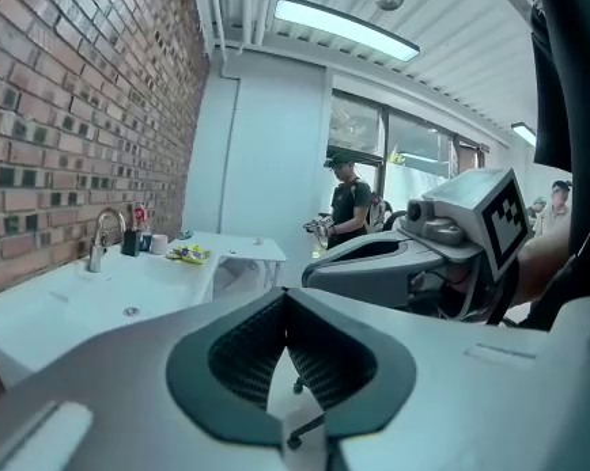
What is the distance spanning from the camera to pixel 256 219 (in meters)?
2.08

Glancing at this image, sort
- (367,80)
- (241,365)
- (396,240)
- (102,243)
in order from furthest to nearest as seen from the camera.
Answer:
1. (367,80)
2. (102,243)
3. (396,240)
4. (241,365)

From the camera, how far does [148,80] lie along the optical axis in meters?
0.71

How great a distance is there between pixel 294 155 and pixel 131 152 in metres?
1.54

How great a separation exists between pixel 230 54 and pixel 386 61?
6.166 ft

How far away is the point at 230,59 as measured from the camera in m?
1.61

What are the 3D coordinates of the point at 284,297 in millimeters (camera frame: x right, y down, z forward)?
(-5, 32, 107)

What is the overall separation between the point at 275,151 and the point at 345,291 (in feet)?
6.71

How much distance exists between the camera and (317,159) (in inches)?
81.93

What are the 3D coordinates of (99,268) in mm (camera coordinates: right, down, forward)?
(-738, 165, 623)

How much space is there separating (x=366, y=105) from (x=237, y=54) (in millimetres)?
1767

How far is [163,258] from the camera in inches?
38.26

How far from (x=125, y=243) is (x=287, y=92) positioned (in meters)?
2.02

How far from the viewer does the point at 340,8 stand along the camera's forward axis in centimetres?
113.3

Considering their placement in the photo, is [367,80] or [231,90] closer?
[231,90]

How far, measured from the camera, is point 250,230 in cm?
209.4

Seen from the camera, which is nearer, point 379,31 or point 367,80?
point 379,31

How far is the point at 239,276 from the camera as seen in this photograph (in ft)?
5.51

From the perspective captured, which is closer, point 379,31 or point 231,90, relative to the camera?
point 379,31

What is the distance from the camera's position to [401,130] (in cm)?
251.9

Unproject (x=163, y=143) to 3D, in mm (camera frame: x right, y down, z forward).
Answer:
(-882, -584, 1128)

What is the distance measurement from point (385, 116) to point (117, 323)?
126.42 inches

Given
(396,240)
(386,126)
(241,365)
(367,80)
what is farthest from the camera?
(386,126)
